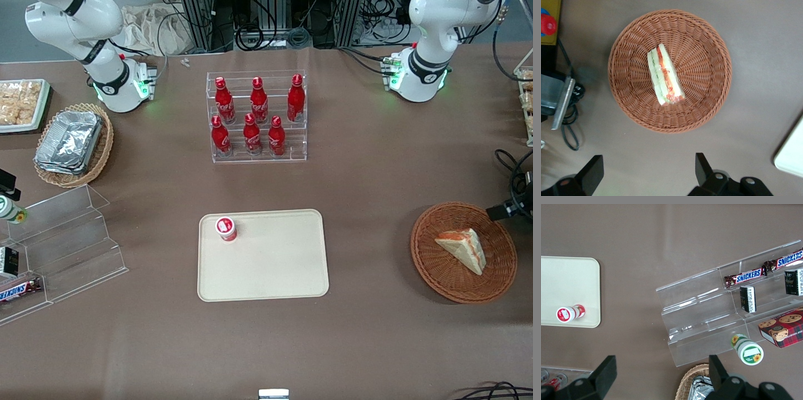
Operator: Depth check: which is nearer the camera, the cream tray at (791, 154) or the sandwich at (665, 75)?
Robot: sandwich
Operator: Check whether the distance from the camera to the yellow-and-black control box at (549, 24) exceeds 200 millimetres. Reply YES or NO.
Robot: YES.
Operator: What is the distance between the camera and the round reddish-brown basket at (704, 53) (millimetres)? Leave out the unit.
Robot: 394
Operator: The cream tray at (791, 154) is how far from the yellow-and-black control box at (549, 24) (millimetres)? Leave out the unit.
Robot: 721
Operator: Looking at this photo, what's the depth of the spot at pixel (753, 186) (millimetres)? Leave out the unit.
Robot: 96
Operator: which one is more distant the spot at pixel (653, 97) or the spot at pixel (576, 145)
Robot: spot at pixel (576, 145)
